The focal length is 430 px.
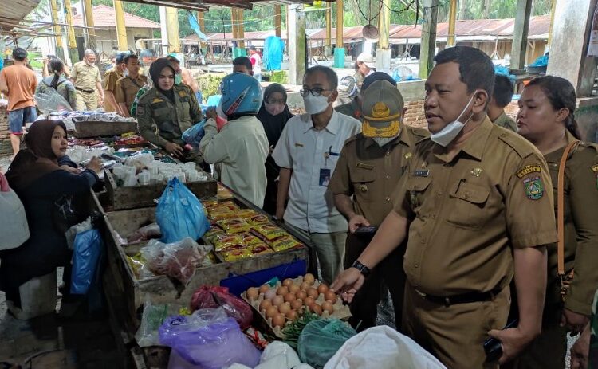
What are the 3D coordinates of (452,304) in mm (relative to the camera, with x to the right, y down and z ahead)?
(657, 516, 1860)

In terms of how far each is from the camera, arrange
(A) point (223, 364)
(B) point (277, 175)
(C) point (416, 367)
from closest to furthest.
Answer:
(C) point (416, 367)
(A) point (223, 364)
(B) point (277, 175)

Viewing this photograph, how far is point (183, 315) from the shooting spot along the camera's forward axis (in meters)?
2.21

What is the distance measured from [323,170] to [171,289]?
1410 mm

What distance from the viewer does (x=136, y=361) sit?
2109 mm

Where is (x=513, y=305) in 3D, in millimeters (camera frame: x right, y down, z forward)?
(1109, 625, 2242)

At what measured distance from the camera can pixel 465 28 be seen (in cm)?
2905

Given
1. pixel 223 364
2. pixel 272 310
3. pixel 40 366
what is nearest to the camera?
pixel 223 364

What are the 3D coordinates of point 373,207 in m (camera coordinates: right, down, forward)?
(0.49, 0.15, 2.87)

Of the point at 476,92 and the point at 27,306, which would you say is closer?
the point at 476,92

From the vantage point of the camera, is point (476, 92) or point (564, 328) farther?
point (564, 328)

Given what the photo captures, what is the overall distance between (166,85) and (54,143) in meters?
1.74

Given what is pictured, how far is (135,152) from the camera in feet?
16.0

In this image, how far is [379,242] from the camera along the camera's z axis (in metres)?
2.22

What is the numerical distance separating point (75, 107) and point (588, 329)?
1050 cm

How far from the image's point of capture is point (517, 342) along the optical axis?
1706 mm

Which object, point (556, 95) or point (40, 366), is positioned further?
point (40, 366)

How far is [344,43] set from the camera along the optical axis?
34656 mm

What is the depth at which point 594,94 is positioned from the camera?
717 cm

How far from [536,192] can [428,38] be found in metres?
10.3

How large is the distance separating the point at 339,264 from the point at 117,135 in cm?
427

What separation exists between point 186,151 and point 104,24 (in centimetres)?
3267

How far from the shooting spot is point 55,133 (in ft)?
11.7
